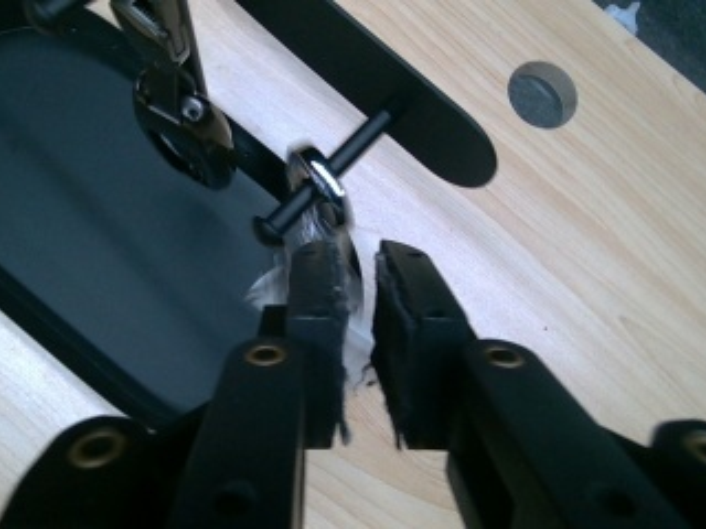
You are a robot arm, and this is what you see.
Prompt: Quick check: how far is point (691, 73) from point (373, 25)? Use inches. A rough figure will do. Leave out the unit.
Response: 47

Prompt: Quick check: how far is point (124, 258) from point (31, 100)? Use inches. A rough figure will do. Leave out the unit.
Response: 4

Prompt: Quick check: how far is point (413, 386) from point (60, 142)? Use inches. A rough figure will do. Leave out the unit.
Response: 11

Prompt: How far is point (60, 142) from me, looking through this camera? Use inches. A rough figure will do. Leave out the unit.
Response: 11

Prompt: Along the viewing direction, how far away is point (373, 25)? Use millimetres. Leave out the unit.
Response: 320

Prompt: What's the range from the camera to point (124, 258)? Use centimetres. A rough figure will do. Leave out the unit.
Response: 27

